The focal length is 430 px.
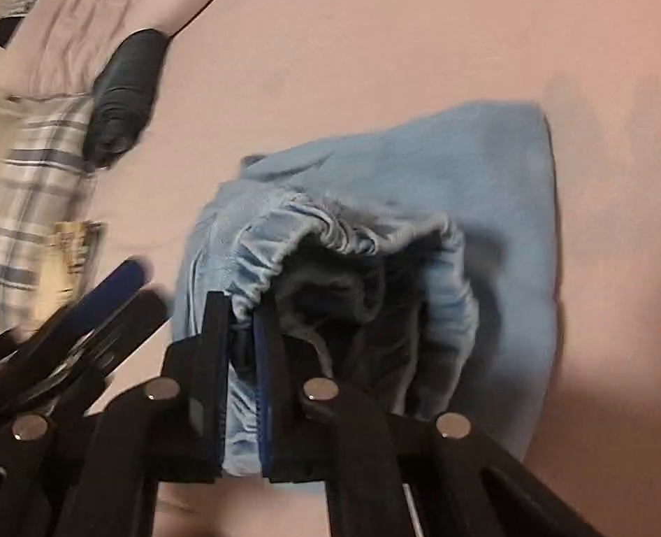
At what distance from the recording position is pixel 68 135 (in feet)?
2.415

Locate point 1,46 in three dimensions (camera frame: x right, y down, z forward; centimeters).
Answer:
(-100.4, -66.7, 90.5)

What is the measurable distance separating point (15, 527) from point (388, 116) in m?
0.266

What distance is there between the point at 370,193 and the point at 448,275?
0.295 ft

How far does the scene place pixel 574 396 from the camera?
0.150 metres

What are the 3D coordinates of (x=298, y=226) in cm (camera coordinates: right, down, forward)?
(-0.9, -1.2, 12.2)

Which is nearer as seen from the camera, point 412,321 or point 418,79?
point 412,321

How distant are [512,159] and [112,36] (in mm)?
909

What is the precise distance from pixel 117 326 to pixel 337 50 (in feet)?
0.852

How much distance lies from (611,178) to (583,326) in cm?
6.1

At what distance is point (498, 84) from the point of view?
0.202m

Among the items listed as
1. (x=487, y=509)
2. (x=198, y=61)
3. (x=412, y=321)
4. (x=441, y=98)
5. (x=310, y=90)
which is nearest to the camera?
(x=487, y=509)

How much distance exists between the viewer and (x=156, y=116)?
1.883 ft

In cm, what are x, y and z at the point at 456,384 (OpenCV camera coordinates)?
(5.2, 4.8, 16.7)

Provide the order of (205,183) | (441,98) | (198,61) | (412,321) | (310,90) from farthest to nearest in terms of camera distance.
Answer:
1. (198,61)
2. (205,183)
3. (310,90)
4. (441,98)
5. (412,321)

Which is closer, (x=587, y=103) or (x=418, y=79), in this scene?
(x=587, y=103)

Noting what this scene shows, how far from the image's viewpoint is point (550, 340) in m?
0.157

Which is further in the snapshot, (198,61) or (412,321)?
(198,61)

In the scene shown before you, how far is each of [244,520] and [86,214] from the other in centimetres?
69.7

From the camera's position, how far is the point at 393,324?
0.522 feet

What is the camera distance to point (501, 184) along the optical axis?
0.605 feet

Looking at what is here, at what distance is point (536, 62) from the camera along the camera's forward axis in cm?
18.6

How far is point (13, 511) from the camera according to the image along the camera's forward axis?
0.043 metres
